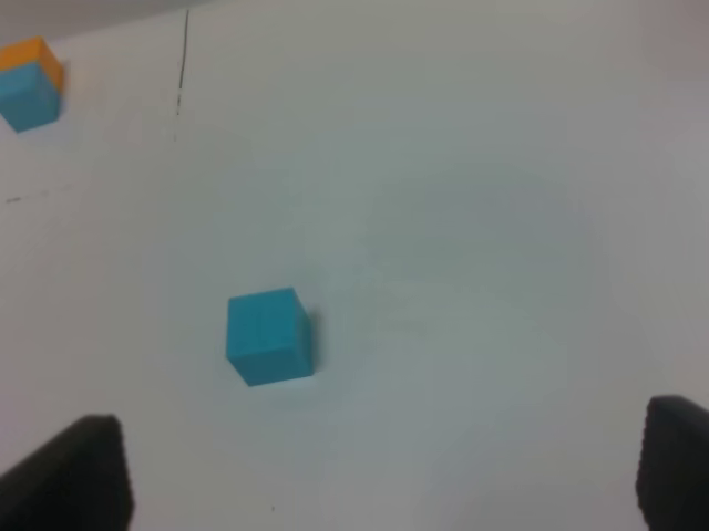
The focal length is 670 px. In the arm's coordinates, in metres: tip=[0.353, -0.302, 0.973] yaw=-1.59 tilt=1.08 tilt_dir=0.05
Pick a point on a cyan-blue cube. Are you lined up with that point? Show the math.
Cyan-blue cube: at (269, 334)
Spot straight below the gripper: below the picture
Gap right in the picture ~ -0.079 m
Gap up in the picture ~ 0.166 m
Picture right, in the arm's axes = (cos(yaw), sin(yaw)) = (cos(-1.59), sin(-1.59)) = (-0.019, -1.000)
Picture up, in the arm's axes = (-sin(yaw), cos(yaw)) = (1.000, -0.019)
Move = gap right * picture right + gap up * picture up = -0.079 * (-0.019, -1.000) + 0.166 * (1.000, -0.019) = (0.168, 0.076) m
Target = tip + move = (0.353, -0.302) + (0.168, 0.076) = (0.521, -0.226) m
Length of the move = sqrt(0.168**2 + 0.076**2) = 0.184 m
Lined up (within 0.02 m)? 0.184 >= 0.02, so no
